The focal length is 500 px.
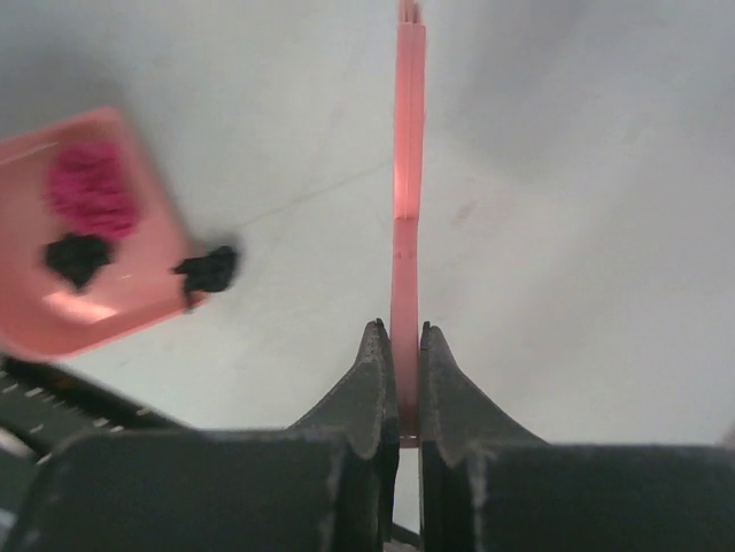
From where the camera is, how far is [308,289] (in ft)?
1.269

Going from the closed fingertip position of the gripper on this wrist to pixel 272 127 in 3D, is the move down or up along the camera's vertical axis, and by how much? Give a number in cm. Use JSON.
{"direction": "up", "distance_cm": 12.1}

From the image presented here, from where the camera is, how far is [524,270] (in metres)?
0.377

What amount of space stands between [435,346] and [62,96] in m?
0.348

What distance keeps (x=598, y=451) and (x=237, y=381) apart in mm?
404

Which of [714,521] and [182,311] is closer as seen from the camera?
[714,521]

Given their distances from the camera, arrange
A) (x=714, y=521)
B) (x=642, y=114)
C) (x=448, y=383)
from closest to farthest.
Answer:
(x=714, y=521) → (x=448, y=383) → (x=642, y=114)

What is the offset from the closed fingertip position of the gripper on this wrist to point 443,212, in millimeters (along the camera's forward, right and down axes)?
(217, 44, -64)

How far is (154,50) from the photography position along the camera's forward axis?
0.341 meters

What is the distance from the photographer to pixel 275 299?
39.0 cm

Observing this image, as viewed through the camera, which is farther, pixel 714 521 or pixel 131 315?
pixel 131 315

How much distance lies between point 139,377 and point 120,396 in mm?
25

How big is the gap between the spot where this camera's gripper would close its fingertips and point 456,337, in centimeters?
25.6

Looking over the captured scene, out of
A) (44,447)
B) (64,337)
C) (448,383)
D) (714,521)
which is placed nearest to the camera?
(714,521)

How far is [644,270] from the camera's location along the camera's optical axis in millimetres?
375

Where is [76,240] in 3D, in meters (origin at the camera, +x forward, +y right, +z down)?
(0.356, -0.197, -0.024)

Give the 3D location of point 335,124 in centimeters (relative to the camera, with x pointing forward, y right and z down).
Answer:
(35.1, -2.1, -10.6)

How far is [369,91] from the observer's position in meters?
0.344

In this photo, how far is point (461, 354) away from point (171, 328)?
22.9 cm

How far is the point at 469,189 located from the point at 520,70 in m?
0.089

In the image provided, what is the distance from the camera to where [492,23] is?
329 mm

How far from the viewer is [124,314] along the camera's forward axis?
15.17 inches

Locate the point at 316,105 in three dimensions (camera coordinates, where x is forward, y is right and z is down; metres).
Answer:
(0.348, -0.035, -0.118)

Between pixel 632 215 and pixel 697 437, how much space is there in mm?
228

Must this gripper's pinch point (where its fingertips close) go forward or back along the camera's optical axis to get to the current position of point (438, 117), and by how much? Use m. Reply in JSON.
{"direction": "forward", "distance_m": 0.199}

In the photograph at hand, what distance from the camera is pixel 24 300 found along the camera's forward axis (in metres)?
0.371

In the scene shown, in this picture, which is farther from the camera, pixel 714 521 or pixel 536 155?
pixel 536 155
